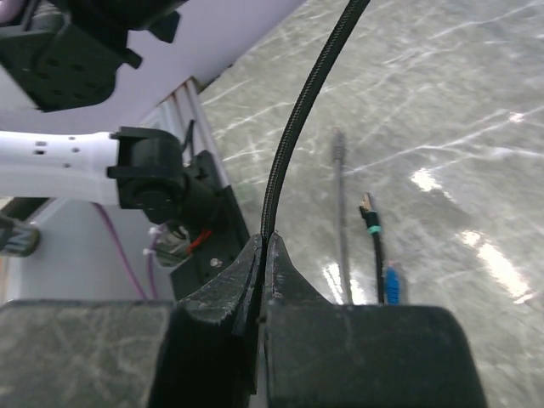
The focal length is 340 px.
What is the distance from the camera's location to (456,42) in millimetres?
367

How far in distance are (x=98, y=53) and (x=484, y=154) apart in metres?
0.324

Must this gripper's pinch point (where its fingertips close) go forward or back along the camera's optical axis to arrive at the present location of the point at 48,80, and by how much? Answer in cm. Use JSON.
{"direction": "forward", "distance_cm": 7.0}

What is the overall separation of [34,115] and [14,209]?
247 millimetres

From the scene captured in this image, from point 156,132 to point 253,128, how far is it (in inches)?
6.29

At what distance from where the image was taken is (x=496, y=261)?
27.1 centimetres

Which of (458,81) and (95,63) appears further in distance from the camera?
(458,81)

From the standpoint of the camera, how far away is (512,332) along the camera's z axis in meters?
0.249

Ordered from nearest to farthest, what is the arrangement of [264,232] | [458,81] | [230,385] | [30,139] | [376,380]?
[376,380]
[230,385]
[264,232]
[30,139]
[458,81]

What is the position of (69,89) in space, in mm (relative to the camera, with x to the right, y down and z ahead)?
(-143, -77, 227)

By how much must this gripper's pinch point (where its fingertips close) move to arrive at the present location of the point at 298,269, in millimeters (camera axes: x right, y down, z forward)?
(27, 53, 210)

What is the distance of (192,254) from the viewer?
43.6cm

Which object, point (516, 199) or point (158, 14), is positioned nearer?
point (158, 14)

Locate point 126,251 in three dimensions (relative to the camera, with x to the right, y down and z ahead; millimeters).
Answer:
(-239, 77, 524)

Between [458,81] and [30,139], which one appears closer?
[30,139]

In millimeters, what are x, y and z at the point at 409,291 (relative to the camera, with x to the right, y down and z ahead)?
(117, 79, 296)

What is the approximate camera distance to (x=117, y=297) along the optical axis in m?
0.491

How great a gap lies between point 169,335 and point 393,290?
0.933ft

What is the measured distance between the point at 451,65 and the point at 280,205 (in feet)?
0.799

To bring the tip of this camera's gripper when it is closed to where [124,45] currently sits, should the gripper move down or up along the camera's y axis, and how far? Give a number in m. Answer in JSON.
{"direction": "up", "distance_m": 0.120}

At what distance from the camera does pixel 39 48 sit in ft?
0.664

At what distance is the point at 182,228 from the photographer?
0.429 meters

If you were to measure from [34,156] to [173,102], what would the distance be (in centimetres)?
34.7

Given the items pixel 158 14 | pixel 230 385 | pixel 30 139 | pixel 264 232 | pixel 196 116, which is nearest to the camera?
pixel 230 385

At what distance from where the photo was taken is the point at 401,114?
36.8cm

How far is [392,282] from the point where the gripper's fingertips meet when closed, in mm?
185

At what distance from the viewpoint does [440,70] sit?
364 millimetres
